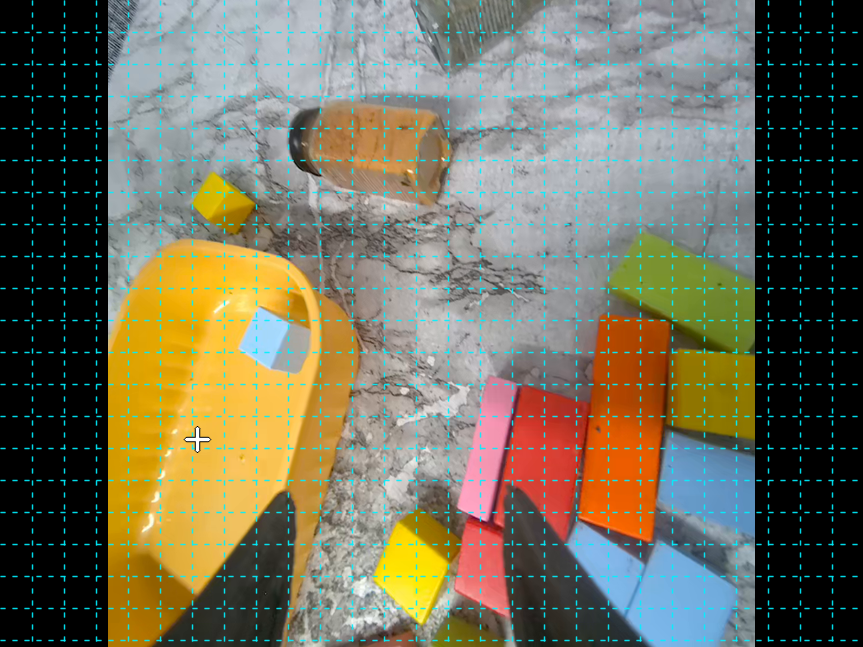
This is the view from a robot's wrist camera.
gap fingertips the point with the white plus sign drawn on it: 25.6 cm.
